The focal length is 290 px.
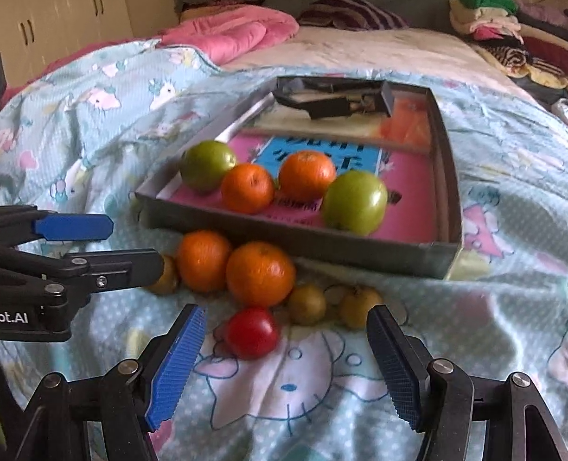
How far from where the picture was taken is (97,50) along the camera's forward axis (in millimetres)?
432

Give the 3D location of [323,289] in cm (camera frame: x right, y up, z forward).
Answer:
(2.3, -3.5, 16.7)

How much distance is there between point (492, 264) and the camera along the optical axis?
15.7 cm

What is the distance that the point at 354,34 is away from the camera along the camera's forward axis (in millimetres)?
1037

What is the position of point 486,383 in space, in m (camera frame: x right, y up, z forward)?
(0.063, -0.047, 0.063)

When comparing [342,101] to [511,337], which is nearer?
[511,337]

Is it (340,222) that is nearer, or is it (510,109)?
(340,222)

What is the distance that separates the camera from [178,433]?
11.3 centimetres

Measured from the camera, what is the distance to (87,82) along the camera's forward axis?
39.9 centimetres

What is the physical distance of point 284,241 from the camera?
0.541 ft

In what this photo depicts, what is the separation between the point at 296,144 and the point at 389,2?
189.8 centimetres

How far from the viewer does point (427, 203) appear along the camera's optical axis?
0.198m

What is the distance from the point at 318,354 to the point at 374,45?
3.148 feet

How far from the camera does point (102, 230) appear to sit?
0.179 metres

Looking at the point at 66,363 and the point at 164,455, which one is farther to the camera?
the point at 66,363

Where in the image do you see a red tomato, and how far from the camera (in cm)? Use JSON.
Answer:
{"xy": [252, 333], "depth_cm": 14.5}

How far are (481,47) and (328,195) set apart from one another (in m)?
1.651

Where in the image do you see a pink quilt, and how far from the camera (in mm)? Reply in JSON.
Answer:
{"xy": [234, 33], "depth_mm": 753}

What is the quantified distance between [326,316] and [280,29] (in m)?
1.200
